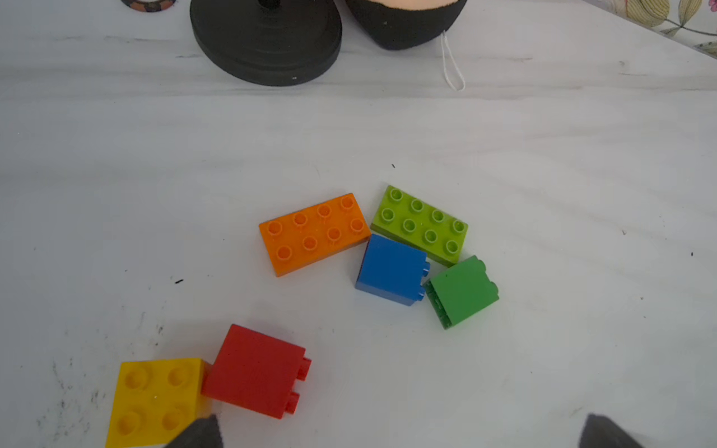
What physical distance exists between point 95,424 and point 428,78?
0.306 meters

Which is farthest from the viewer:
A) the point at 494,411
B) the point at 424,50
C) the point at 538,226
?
the point at 424,50

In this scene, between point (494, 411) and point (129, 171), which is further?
point (129, 171)

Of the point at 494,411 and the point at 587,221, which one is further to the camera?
the point at 587,221

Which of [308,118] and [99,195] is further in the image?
[308,118]

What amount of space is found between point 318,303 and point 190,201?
3.90 inches

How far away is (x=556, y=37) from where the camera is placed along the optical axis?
37.4 centimetres

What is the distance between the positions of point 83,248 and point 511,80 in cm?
34.3

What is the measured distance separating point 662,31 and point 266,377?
0.593 metres

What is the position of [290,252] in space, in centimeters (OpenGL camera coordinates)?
(-3.8, -1.6, -22.9)

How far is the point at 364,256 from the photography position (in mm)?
235

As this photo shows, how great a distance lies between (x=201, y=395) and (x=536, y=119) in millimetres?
317

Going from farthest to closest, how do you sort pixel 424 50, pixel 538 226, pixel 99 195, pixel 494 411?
1. pixel 424 50
2. pixel 538 226
3. pixel 99 195
4. pixel 494 411

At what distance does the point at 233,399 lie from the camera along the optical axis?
18.1 cm

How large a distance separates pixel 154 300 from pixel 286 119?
13.9cm

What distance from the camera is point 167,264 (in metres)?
0.231

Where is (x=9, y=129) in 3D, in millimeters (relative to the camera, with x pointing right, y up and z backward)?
(-203, 52, -250)

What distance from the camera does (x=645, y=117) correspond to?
13.80 inches

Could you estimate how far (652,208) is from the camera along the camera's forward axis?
0.305m

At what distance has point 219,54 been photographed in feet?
0.921

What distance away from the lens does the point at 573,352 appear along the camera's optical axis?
243 millimetres

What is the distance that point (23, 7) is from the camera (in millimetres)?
285

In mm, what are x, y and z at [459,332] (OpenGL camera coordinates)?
(66, -66, -238)
